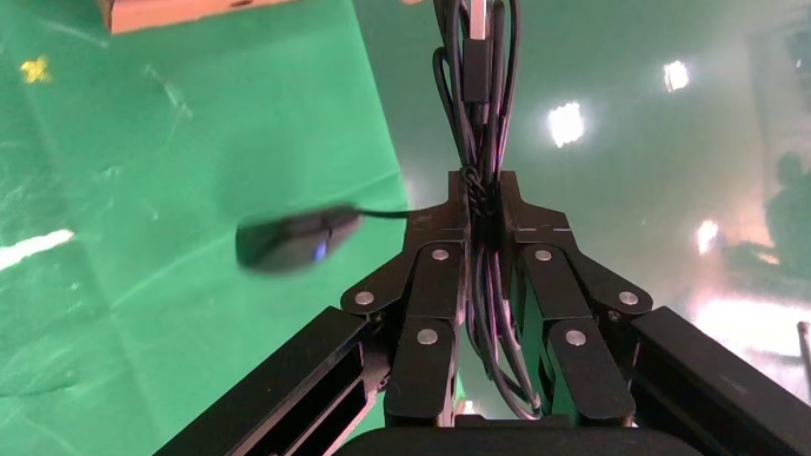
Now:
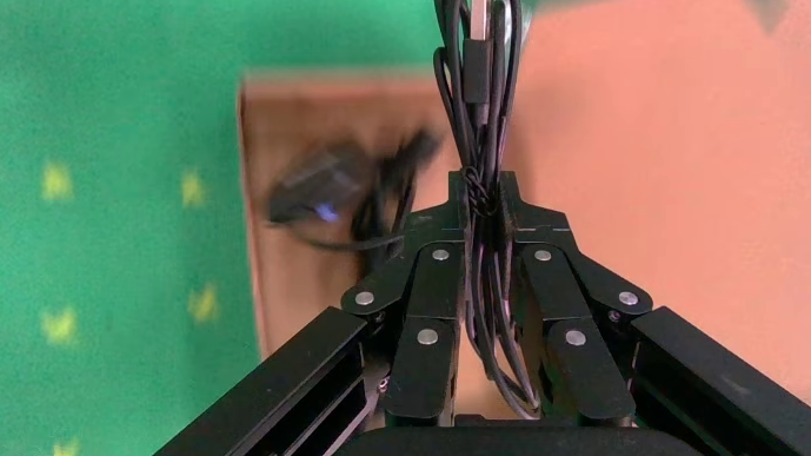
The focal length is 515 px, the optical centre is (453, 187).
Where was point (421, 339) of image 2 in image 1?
on the gripper
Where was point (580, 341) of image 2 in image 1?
on the gripper
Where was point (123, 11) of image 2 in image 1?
out of view
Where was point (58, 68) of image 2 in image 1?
out of view
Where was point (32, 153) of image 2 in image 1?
out of view
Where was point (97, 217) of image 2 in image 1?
out of view
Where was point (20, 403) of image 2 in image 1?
out of view
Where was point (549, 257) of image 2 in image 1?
on the gripper
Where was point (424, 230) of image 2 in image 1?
on the gripper
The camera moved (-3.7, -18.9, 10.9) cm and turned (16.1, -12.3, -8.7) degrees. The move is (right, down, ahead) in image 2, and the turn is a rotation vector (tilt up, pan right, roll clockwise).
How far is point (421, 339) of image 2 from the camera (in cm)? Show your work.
Match in image 1: it moves with the camera, so can't triangulate
Depth ≈ 8.8 cm
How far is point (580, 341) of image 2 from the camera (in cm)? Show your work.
Match in image 1: it moves with the camera, so can't triangulate
Depth ≈ 8.7 cm
